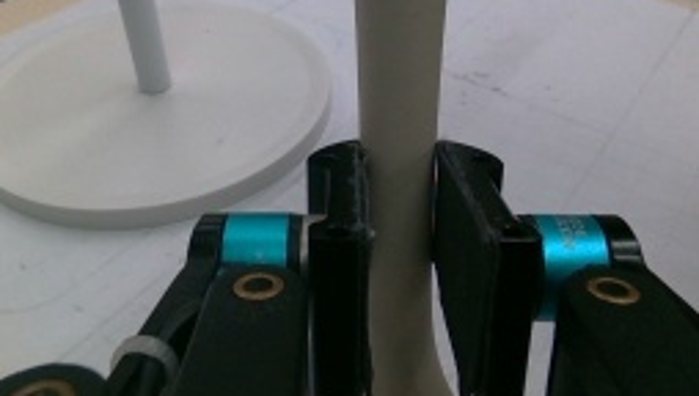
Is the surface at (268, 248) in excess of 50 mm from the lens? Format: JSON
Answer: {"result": true}
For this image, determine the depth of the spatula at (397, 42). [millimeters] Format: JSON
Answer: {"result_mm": 89}
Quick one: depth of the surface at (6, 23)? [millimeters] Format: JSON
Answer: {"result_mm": 427}
